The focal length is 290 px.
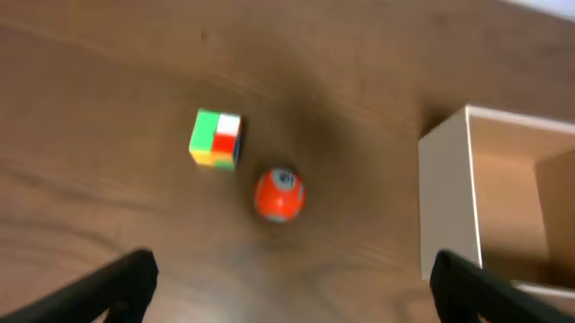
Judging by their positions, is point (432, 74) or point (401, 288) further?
point (432, 74)

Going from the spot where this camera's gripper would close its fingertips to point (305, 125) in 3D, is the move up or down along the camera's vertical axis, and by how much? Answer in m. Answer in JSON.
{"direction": "up", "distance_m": 0.084}

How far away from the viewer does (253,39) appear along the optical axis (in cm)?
43.9

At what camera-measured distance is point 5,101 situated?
1.191 feet

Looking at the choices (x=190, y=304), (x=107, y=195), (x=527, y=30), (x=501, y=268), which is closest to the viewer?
(x=190, y=304)

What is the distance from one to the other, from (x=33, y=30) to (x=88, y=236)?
1.001ft

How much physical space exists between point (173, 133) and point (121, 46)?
15.8 centimetres

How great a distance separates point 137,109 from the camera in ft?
1.250

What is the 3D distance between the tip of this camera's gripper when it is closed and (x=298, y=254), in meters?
0.264

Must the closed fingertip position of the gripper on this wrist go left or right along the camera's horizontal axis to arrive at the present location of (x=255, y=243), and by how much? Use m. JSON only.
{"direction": "left", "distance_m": 0.039}

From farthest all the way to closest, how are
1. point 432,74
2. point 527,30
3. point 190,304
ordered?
point 527,30 → point 432,74 → point 190,304

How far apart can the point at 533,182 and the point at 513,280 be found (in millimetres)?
147

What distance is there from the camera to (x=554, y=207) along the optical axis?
385 mm

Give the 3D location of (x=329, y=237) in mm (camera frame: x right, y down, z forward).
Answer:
(49, 93, 359)

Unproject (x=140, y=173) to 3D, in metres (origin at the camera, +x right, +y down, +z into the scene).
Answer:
(-0.182, 0.014, 0.355)

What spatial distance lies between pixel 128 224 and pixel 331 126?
0.283m

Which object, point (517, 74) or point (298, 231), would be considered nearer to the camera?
point (298, 231)

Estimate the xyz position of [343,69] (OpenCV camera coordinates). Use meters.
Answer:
(0.082, -0.140, 0.441)

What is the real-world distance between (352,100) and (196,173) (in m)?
0.240

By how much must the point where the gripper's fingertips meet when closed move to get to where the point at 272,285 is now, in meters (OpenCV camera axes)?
(-0.018, 0.108, 0.238)

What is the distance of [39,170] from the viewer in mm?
342

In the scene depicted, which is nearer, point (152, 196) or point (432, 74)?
point (152, 196)

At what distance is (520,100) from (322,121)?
333 millimetres

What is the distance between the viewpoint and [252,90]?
410mm

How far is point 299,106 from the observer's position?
1.351ft

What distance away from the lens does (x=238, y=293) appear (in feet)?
1.071

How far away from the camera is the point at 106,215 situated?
335mm
